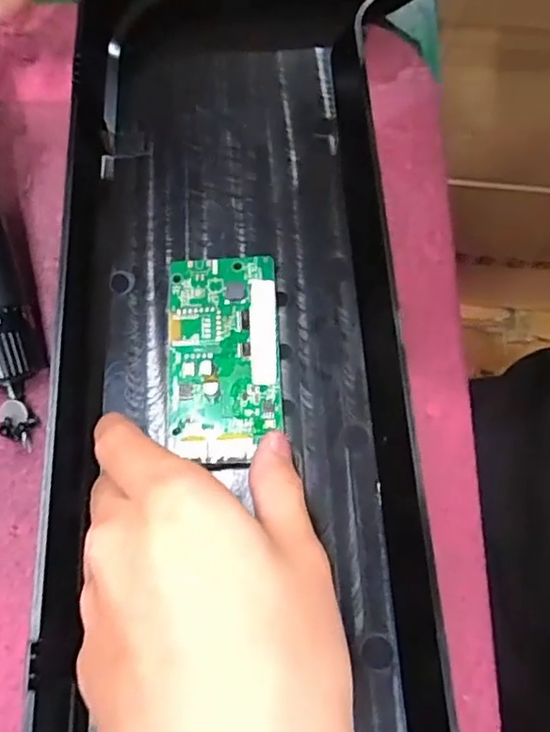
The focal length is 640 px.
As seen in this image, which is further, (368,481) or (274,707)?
(368,481)

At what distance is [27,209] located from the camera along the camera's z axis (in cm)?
31.9

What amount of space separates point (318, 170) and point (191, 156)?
0.064 metres

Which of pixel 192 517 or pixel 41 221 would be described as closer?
pixel 192 517

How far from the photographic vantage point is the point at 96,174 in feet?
1.052

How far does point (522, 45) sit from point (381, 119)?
23.3 cm

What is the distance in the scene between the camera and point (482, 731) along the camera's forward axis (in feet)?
0.773

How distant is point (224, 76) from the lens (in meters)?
0.332

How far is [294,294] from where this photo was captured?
29.2 centimetres

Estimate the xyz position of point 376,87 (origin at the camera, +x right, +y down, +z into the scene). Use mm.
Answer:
(52, -146, 338)

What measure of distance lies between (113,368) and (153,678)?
5.98 inches

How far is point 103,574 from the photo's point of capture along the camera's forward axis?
177 millimetres

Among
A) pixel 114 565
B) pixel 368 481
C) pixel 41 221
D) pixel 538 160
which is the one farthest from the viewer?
pixel 538 160

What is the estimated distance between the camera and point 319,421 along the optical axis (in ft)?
0.897

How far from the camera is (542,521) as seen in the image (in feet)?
1.342

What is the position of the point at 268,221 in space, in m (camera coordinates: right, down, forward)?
(-0.004, -0.070, 0.308)

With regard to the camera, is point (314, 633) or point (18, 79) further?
point (18, 79)

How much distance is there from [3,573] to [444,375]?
202mm

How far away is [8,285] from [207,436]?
108mm

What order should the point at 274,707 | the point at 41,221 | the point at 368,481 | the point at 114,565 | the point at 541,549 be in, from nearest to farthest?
the point at 274,707 → the point at 114,565 → the point at 368,481 → the point at 41,221 → the point at 541,549

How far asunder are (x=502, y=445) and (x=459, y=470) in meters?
0.183

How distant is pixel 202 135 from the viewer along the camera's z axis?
0.321m

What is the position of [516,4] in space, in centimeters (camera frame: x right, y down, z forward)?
(16.7, -25.4, 45.9)
